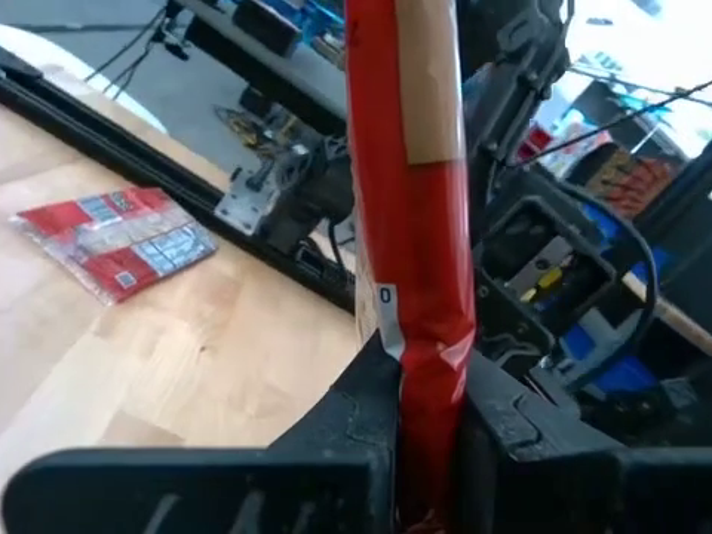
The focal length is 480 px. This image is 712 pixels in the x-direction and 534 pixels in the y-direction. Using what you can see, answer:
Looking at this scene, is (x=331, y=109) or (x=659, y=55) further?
(x=659, y=55)

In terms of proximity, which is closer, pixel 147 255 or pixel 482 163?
pixel 482 163

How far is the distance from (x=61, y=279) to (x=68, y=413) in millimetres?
123

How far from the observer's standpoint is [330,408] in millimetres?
69

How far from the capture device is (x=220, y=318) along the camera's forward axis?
18.07 inches

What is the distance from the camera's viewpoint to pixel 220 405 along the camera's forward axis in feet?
1.236

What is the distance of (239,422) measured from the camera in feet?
1.230

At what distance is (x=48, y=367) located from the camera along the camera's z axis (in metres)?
0.313

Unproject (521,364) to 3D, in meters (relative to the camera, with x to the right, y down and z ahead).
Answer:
(0.078, 0.045, 0.222)

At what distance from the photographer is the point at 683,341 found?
2.336 m

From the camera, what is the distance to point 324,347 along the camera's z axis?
1.726ft

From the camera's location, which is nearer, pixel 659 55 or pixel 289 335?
pixel 289 335

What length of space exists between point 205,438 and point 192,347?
88 millimetres

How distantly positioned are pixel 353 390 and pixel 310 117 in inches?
32.61

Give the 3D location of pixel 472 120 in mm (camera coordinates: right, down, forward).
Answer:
(88, -110, 361)

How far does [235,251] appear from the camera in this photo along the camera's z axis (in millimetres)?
569

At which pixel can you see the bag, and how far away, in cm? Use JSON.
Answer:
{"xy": [411, 193], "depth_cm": 7.2}

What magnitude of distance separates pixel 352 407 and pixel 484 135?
0.322 m
